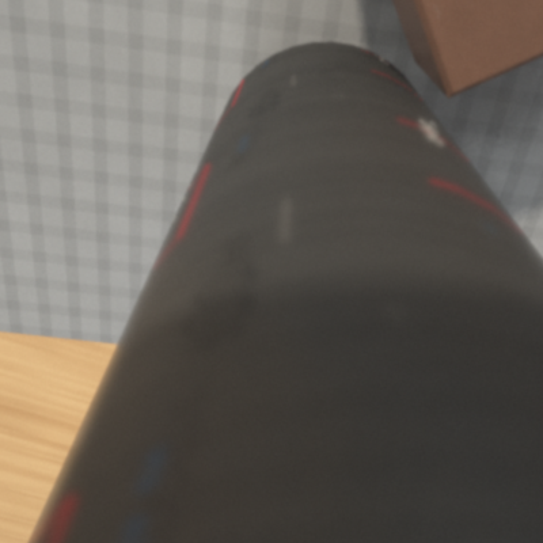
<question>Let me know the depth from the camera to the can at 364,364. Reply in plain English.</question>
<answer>31 millimeters, roughly.</answer>
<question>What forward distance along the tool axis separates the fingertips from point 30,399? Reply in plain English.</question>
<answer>About 60 millimeters.</answer>
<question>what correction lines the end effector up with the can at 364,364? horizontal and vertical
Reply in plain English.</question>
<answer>6 millimeters right and 81 millimeters up to line up with the can at 364,364.</answer>
